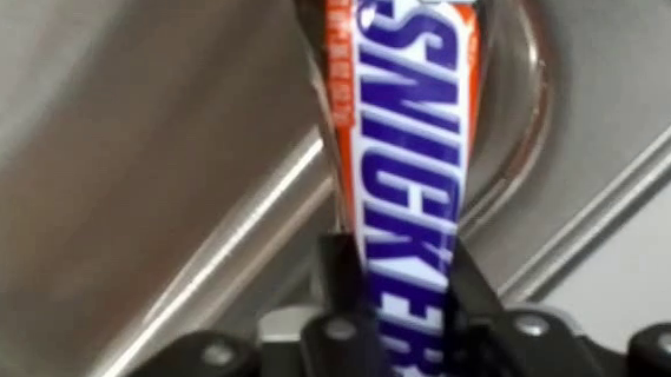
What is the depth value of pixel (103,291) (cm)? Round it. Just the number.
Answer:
38
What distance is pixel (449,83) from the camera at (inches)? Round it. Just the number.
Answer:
6
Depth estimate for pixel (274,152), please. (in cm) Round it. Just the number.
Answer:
36
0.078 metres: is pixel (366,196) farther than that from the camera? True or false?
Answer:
True
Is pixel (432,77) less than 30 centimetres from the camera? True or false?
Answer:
True
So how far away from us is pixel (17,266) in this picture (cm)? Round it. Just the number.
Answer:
38
